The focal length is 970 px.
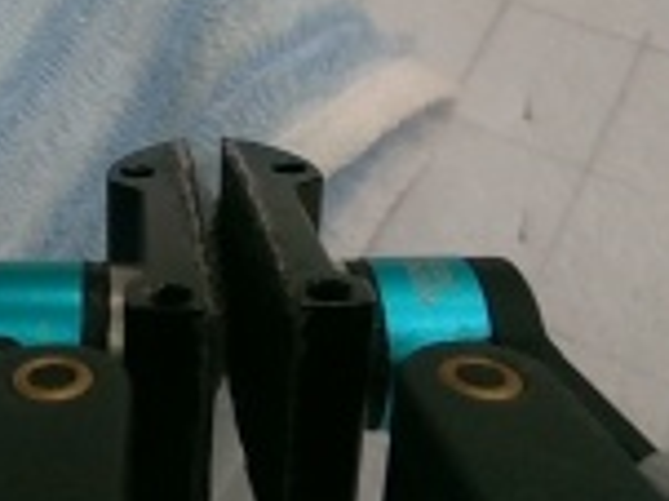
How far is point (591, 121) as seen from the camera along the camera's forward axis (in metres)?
0.14

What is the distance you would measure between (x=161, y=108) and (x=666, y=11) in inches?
3.01

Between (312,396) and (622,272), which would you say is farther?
(622,272)

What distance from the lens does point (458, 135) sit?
0.458ft

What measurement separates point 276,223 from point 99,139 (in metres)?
0.06

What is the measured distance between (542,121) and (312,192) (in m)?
0.06

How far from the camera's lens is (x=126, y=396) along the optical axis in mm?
64

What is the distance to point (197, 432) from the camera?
77 millimetres

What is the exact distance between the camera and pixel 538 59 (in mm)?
147

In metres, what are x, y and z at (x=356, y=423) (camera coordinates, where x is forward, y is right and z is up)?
(0.080, 0.001, -0.014)

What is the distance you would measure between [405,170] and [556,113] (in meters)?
0.03

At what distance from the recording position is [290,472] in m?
0.08

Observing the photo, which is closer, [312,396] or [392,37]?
[312,396]

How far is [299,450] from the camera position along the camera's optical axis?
0.259 feet

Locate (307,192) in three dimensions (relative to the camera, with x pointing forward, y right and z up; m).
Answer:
(0.093, -0.003, 0.005)

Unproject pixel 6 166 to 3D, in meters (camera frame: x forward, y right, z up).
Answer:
(0.131, -0.046, 0.012)

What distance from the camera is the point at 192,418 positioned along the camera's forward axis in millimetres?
76

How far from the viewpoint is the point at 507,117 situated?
142 millimetres

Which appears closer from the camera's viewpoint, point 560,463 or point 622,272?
point 560,463

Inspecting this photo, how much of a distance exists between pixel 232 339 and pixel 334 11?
0.06 meters
